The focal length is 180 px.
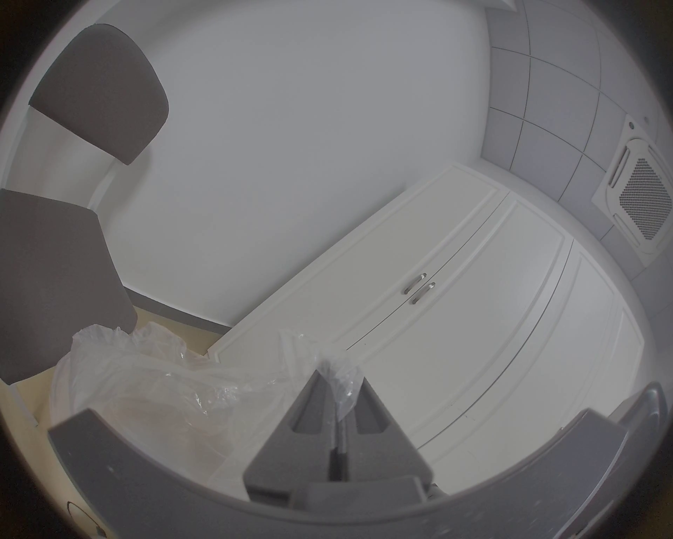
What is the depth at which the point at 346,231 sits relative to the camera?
110.1cm

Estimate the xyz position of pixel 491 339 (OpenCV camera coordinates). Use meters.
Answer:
(0.494, 0.220, 0.442)

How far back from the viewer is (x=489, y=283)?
1.705 ft

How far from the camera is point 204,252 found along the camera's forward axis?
683 millimetres

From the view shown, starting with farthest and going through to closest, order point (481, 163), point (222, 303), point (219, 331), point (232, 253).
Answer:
point (481, 163), point (219, 331), point (222, 303), point (232, 253)

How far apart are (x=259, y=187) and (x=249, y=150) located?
0.15 m

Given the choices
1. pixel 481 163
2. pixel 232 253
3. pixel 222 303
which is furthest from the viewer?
pixel 481 163

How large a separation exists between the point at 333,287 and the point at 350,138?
25.98 inches

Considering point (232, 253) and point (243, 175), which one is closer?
point (243, 175)

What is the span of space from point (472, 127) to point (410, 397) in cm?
193.0

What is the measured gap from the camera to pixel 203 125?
0.39 m

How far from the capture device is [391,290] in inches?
25.29

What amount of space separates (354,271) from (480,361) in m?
0.55

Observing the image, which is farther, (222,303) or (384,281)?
(222,303)

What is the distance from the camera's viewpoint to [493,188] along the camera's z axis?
25.59 inches

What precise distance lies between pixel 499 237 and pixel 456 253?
0.21 meters

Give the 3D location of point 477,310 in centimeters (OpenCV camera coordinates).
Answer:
(47.0, 13.3, 49.9)

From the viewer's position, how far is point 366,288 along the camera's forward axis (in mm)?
677

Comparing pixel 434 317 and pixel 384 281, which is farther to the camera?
pixel 384 281

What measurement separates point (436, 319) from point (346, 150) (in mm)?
785

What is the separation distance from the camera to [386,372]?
520 millimetres

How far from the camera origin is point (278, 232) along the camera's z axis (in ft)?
2.77

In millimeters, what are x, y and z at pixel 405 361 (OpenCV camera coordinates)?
(220, 287, 516)
